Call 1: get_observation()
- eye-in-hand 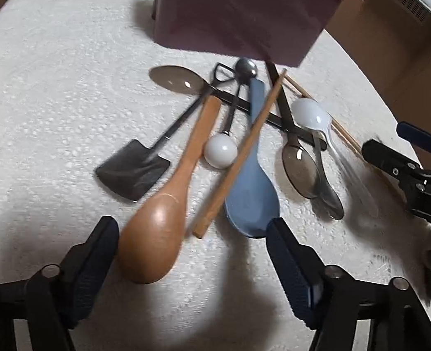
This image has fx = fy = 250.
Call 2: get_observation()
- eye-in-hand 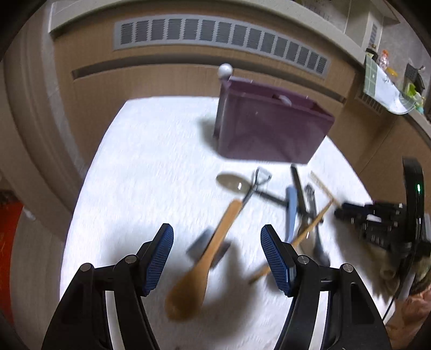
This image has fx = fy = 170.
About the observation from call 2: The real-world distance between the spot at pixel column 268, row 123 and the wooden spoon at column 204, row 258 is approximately 17.9 cm.
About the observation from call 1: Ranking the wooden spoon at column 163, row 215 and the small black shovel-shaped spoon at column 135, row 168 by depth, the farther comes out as the small black shovel-shaped spoon.
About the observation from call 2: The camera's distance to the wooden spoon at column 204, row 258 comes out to 14.5 cm.
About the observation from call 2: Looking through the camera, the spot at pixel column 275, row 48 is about 29.6 cm away.
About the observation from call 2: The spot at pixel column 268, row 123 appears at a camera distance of 20.1 cm.
